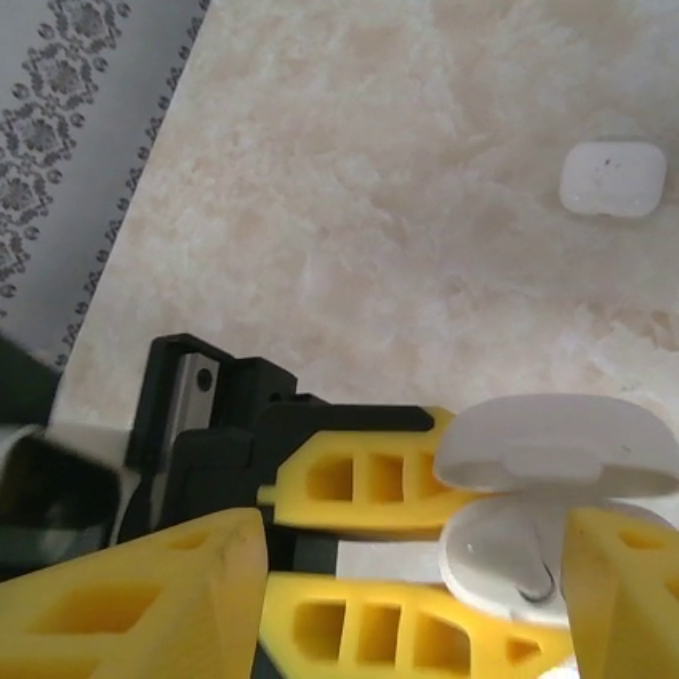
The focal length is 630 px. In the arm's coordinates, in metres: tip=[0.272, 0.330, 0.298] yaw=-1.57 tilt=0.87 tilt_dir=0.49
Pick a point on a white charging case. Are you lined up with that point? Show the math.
White charging case: pixel (558, 454)
Going straight down, the gripper lands at: (493, 528)
Offset right in the picture ≈ 0.016 m
Offset up in the picture ≈ 0.013 m
Picture right, in the arm's axes = (cos(yaw), sin(yaw)) = (cos(-1.57), sin(-1.57)) = (0.001, -1.000)
Picture up, in the arm's axes = (-sin(yaw), cos(yaw)) = (1.000, 0.001)
Move = offset right * picture right + offset up * picture up = 0.016 * (0.001, -1.000) + 0.013 * (1.000, 0.001) = (0.013, -0.016) m
Goal = tip + move = (0.272, 0.330) + (0.013, -0.016) = (0.285, 0.314) m
Distance to move = sqrt(0.013^2 + (-0.016)^2) = 0.021 m
Lined up (within 0.02 m)? 0.021 >= 0.02, so no
